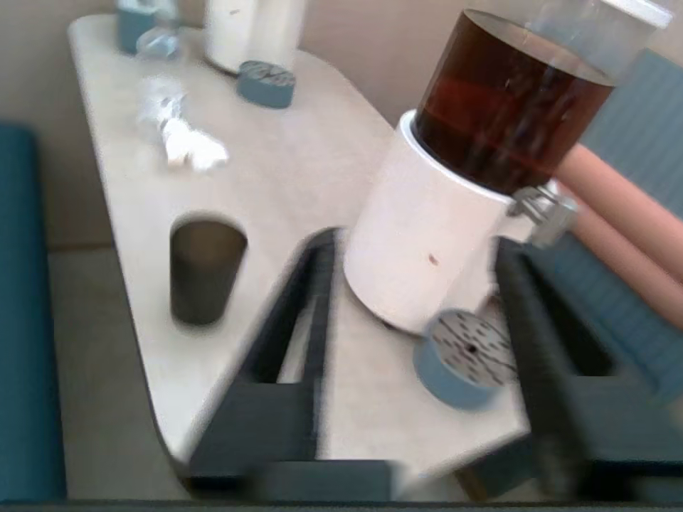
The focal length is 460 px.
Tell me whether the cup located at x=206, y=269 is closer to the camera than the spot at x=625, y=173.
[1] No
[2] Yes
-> [2]
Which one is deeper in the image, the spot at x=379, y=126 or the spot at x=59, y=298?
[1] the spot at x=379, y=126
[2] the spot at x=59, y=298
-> [2]
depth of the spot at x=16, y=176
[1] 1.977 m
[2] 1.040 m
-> [2]
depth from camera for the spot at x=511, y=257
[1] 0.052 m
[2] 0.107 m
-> [2]
